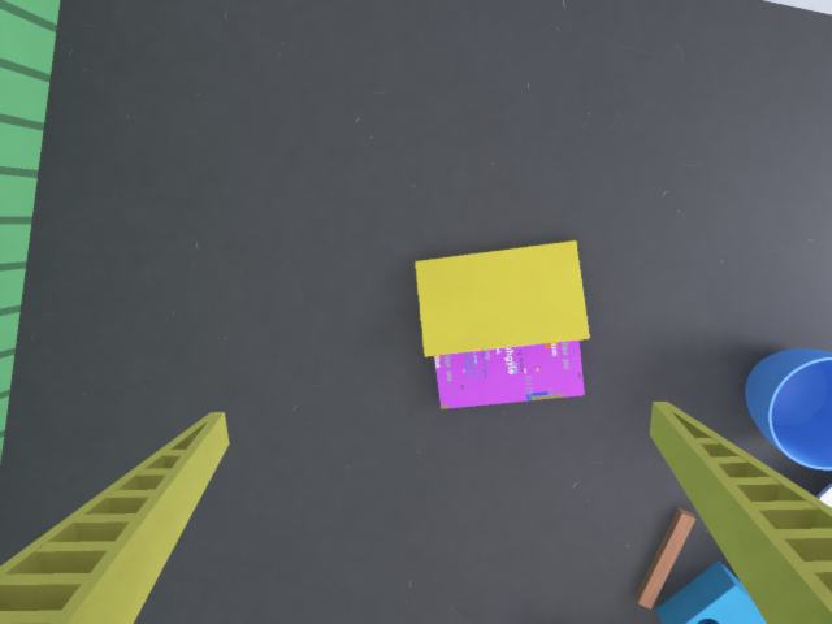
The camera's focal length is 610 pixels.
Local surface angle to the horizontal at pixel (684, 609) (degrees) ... 90
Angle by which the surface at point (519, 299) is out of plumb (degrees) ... 74
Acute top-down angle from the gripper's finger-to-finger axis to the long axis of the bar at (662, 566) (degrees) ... 68
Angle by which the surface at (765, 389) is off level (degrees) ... 88
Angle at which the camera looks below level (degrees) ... 79
